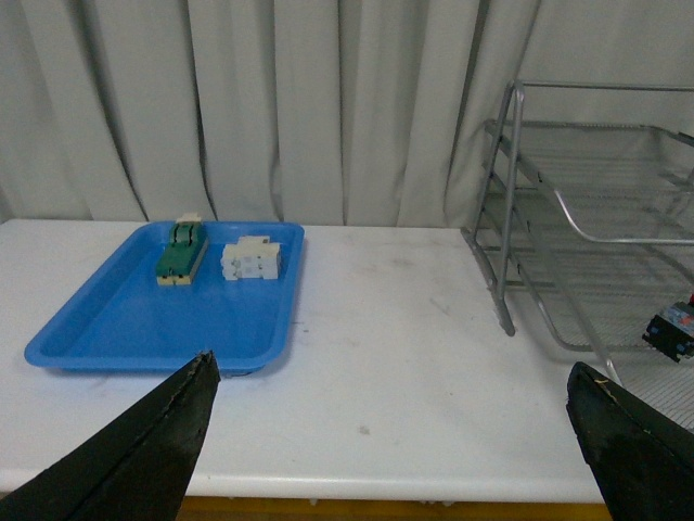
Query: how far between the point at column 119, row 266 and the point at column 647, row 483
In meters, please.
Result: approximately 0.646 meters
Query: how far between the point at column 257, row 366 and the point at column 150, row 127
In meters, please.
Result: approximately 0.442 meters
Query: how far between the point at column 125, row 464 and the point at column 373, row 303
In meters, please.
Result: approximately 0.509 meters
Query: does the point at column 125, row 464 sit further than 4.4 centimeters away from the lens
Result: yes
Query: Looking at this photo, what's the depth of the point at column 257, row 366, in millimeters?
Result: approximately 423 millimeters
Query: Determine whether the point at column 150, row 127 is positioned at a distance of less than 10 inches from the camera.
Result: no
